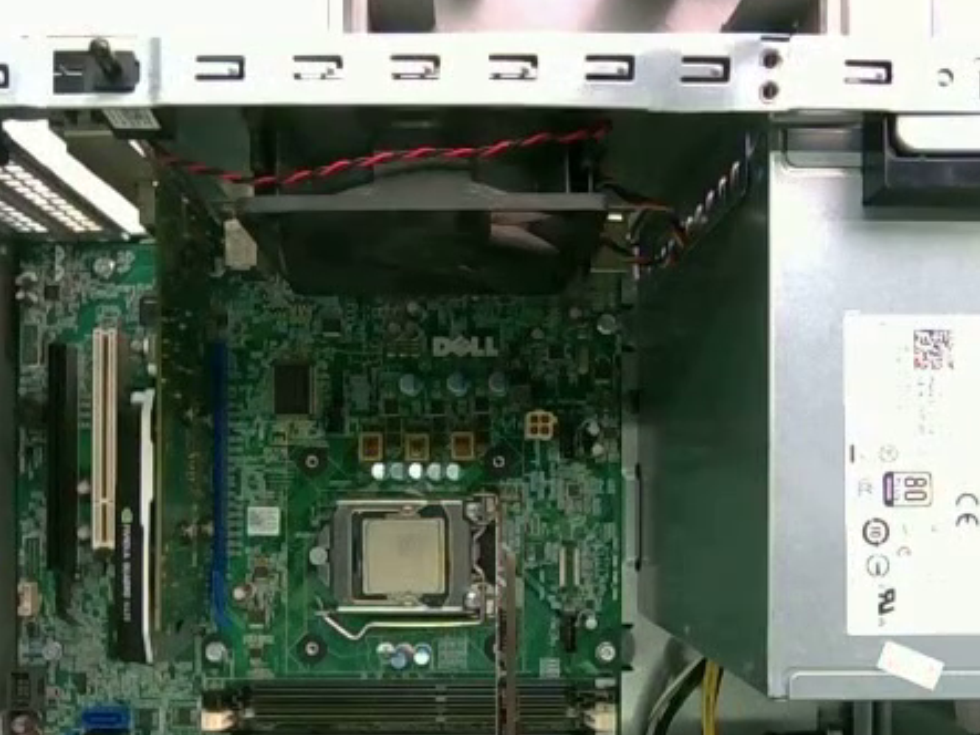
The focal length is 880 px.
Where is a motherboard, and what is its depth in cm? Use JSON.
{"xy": [293, 505], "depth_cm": 35.3}
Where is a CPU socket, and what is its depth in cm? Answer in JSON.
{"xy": [405, 556], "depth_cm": 34.7}
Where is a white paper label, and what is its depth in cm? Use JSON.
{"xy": [928, 379], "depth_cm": 21.2}
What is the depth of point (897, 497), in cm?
21.2
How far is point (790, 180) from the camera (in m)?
0.212
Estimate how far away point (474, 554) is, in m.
0.349
